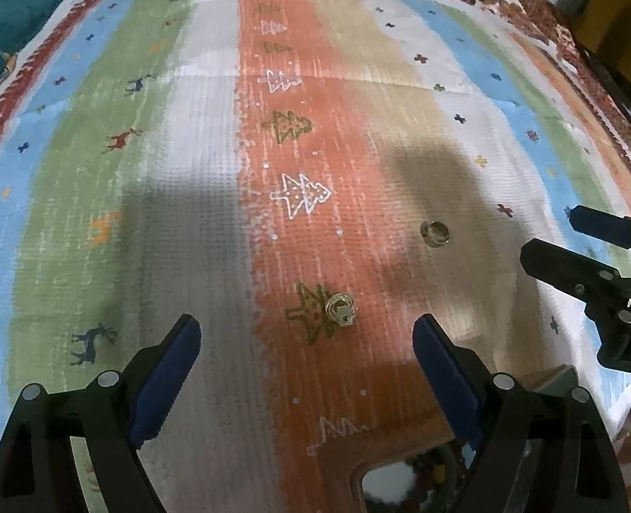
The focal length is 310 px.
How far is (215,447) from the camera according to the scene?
136mm

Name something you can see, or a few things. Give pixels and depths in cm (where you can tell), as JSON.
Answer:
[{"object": "metal ring", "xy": [434, 233]}, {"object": "striped Christmas-print cloth", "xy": [212, 159], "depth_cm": 21.0}, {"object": "wooden jewelry box", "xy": [399, 472], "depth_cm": 14.7}, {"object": "dark cabinet", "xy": [622, 11]}]

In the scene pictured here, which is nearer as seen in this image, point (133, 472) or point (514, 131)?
point (133, 472)

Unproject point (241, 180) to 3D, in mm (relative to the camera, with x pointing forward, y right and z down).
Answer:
(206, -52, -53)

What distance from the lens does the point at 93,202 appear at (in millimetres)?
178

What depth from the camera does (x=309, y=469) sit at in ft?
0.466

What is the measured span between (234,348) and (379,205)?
0.461ft

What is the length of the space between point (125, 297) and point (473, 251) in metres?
0.250

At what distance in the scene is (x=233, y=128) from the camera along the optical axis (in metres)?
0.224

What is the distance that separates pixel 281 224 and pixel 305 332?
0.072 metres

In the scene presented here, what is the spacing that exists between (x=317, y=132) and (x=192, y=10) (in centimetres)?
31.2

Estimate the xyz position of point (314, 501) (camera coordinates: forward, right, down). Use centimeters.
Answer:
(13.3, 0.1, 14.1)

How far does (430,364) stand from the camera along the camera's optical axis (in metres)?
0.098

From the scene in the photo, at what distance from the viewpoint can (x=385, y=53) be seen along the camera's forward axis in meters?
0.317

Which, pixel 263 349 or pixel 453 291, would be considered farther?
pixel 453 291

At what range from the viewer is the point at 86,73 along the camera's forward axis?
0.757 ft

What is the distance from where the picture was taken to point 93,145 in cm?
19.6
